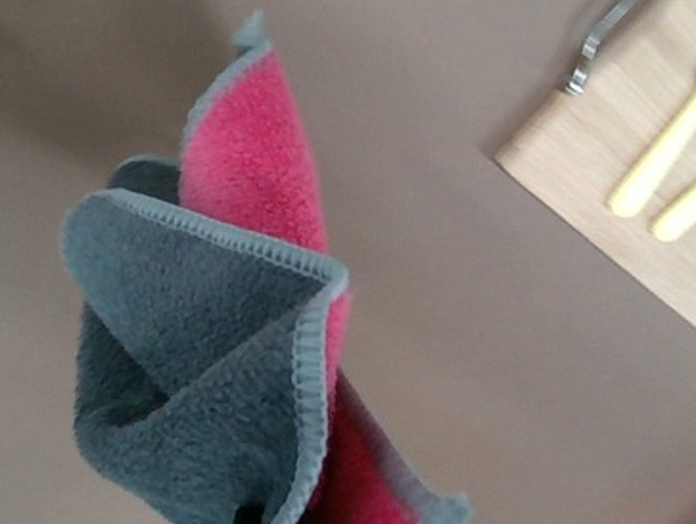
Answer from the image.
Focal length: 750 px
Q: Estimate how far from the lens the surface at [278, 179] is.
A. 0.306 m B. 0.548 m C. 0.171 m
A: C
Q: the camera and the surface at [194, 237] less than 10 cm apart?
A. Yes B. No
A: B
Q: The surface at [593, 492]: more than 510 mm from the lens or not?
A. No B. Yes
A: B
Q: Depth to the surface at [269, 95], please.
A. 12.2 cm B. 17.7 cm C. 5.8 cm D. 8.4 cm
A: B
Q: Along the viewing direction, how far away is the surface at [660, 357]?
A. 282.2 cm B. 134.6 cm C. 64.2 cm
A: C
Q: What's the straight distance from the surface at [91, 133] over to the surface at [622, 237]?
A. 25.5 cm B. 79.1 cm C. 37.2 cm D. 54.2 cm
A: C
